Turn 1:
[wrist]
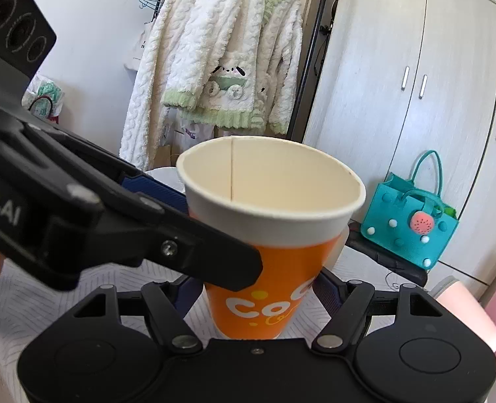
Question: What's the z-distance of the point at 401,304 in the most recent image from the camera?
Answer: ~6.6 centimetres.

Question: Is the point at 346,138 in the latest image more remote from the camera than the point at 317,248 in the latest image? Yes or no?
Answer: Yes.

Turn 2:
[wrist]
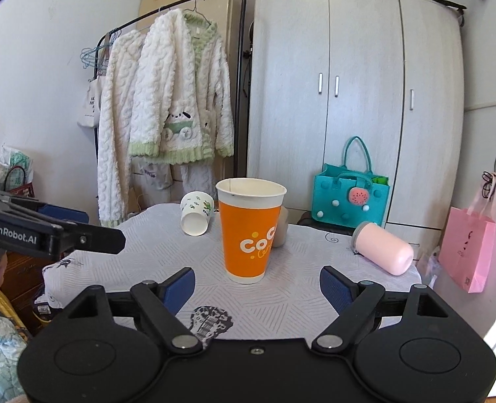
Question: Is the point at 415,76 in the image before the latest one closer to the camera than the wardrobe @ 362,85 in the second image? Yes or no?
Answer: Yes.

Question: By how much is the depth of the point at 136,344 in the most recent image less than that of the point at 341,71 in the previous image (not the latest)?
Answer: 72.0 centimetres.

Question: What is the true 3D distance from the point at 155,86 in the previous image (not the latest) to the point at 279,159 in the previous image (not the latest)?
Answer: ~86.3 centimetres.

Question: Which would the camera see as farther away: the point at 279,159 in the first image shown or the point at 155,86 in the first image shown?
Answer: The point at 155,86 in the first image shown.

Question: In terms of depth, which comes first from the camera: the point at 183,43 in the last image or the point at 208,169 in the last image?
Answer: The point at 183,43 in the last image.

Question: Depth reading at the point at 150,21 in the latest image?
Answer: ~92.1 centimetres.

